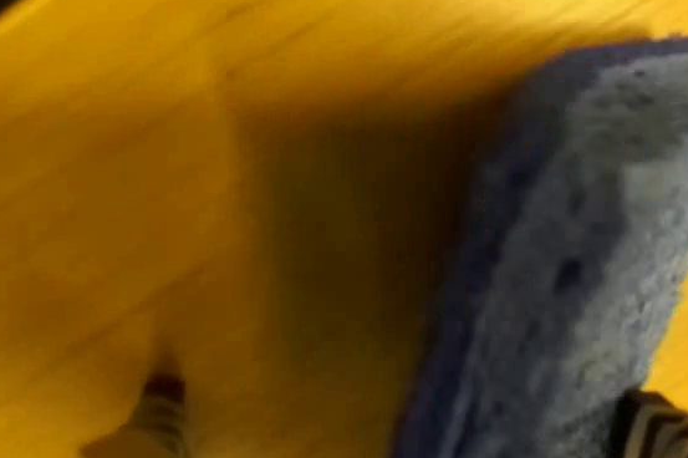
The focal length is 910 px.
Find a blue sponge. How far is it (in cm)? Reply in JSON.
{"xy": [605, 174], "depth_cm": 13.6}
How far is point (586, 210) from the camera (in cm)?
13.8
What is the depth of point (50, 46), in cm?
14.2
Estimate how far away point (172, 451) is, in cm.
14.1
